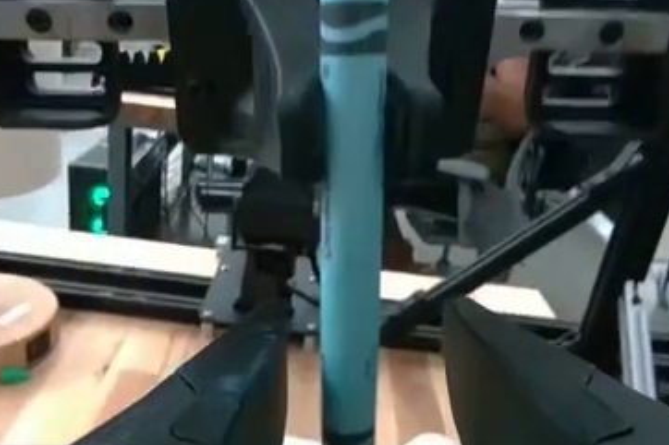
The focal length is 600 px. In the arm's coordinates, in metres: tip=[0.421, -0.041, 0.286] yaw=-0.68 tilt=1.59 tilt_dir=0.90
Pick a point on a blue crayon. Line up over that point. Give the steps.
Blue crayon: at (350, 220)
Going straight down, the gripper lands at: (371, 328)
Offset right in the picture ~ -0.007 m
Offset up in the picture ~ -0.010 m (as if seen from straight overhead; perspective puts the point's pixel above the landing spot)
Picture right, in the arm's axes = (cos(yaw), sin(yaw)) = (cos(-0.68), sin(-0.68)) = (0.778, -0.629)
Picture up, in the arm's axes = (-sin(yaw), cos(yaw)) = (0.629, 0.778)
Move = offset right * picture right + offset up * picture up = -0.007 * (0.778, -0.629) + (-0.010) * (0.629, 0.778) = (-0.012, -0.003) m
Goal = tip + move = (0.421, -0.041) + (-0.012, -0.003) = (0.409, -0.044) m
Length of the move = sqrt((-0.012)**2 + (-0.003)**2) = 0.012 m
Lined up before the move (within 0.02 m)? 0.012 < 0.02, so yes
